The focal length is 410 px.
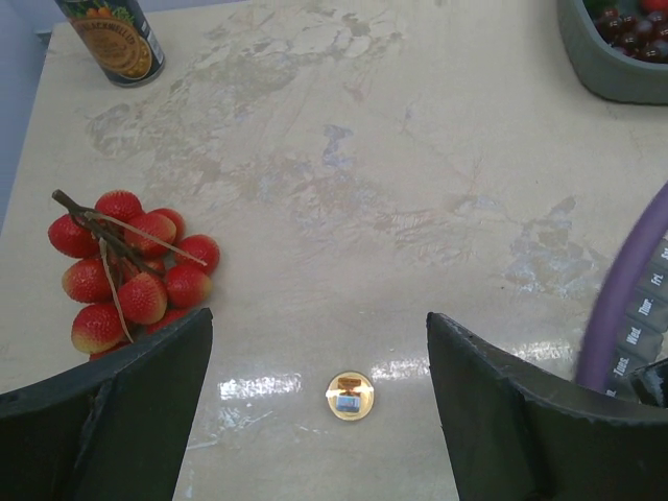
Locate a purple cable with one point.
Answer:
[616,293]

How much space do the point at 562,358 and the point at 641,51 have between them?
1.061 feet

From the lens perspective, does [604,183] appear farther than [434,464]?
Yes

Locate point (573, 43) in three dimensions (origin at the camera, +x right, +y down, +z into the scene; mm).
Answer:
(259, -234, 447)

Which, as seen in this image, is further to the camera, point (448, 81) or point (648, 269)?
point (448, 81)

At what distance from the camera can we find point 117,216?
0.333 m

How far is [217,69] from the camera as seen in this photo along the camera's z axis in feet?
1.607

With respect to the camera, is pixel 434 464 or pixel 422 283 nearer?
pixel 434 464

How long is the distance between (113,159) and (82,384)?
1.404 feet

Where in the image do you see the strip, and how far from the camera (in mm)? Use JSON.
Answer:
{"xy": [642, 314], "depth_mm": 325}

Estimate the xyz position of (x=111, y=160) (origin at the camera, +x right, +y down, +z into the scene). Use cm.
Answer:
(-24.9, -10.2, 43.8)

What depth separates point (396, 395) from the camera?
0.329 metres

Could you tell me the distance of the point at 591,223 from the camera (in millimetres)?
386

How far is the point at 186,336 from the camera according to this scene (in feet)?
0.398

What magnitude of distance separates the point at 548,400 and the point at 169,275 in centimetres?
31.3

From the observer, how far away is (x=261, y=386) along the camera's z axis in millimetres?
335

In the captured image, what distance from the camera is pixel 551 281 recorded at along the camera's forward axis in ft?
1.193

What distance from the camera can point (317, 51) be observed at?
496 mm

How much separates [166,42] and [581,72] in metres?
0.498
